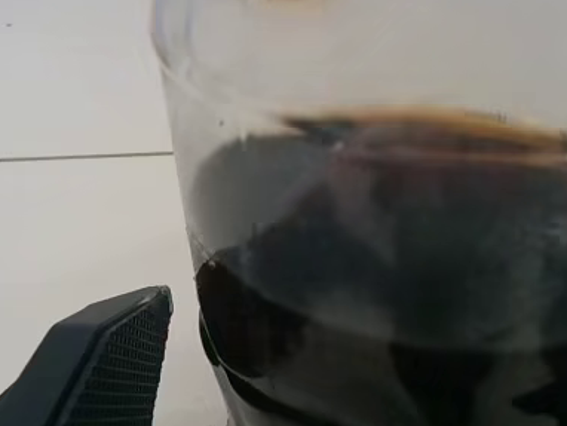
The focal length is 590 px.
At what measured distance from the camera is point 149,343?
0.091 m

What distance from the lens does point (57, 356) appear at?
0.071 m

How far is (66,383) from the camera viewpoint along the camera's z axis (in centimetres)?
6.6

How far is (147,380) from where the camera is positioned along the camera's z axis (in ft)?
0.292

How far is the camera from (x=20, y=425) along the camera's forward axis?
0.061m
